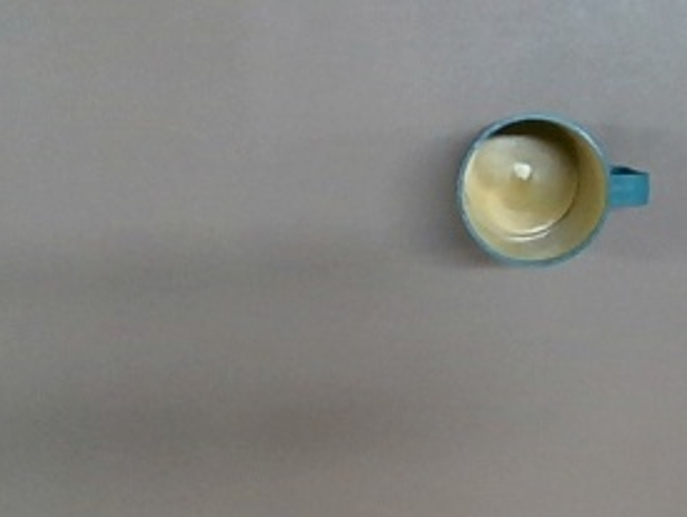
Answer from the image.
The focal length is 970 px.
Less than 91 centimetres between the lens and the surface at (x=301, y=333)?
yes
depth from camera for the surface at (x=580, y=196)
Report lengths in cm. Use a full sentence.
The distance from the camera to the surface at (x=580, y=196) is 57.3 centimetres.
What distance separates the surface at (x=248, y=158) from the camera, in cm? Use a full sentence.
The distance between the lens and the surface at (x=248, y=158) is 62.4 centimetres.
Is the surface at (x=670, y=368) out past 30 centimetres from the camera?
yes
Depth estimate for the surface at (x=583, y=510), please. Report lengths in cm. Use a full sentence.
The z-distance from the camera to the surface at (x=583, y=510) is 63.2 centimetres.
How much distance separates the camera from the surface at (x=390, y=18), in cm? Use a full sentence.
From the lens, the surface at (x=390, y=18) is about 59.9 centimetres away.
How far into the scene is the surface at (x=8, y=503), counting from the camera, in cm? Use a full sentence.
The camera sees the surface at (x=8, y=503) at a depth of 68.0 centimetres.
